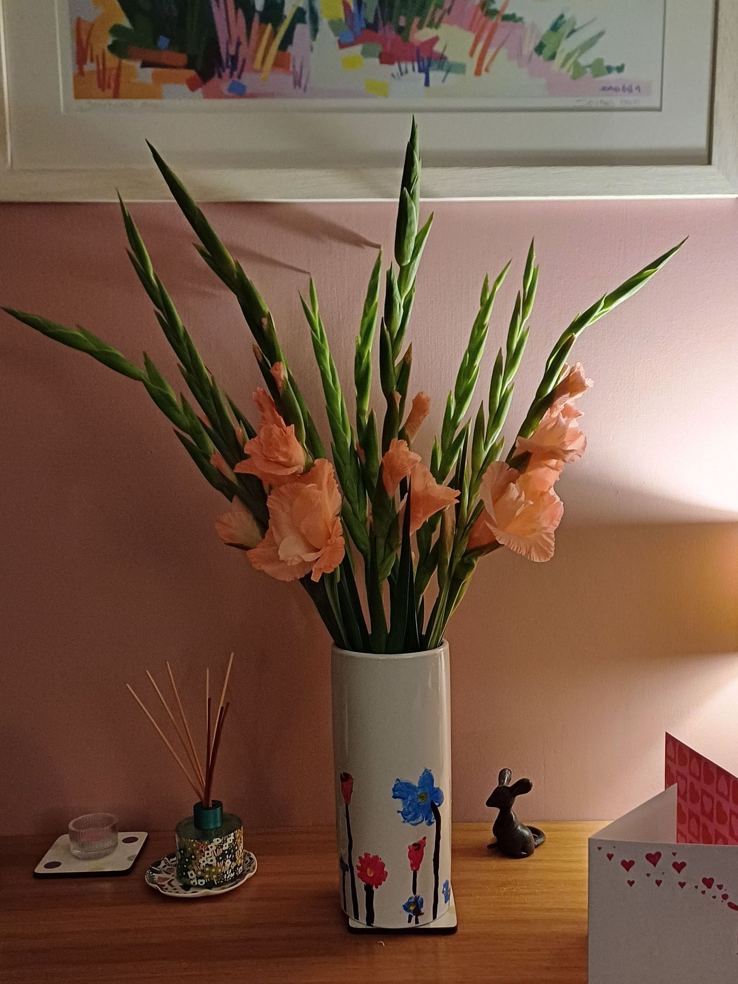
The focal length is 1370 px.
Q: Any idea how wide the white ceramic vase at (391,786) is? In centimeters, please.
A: 9.4 centimeters
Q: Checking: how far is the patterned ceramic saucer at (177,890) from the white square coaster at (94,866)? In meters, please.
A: 0.095 meters
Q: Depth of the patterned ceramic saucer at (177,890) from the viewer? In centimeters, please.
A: 120.2 centimeters
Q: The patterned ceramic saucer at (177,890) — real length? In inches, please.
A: 3.8 inches
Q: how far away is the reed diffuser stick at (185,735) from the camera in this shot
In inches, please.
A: 51.3 inches
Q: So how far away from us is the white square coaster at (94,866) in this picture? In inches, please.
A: 49.2 inches
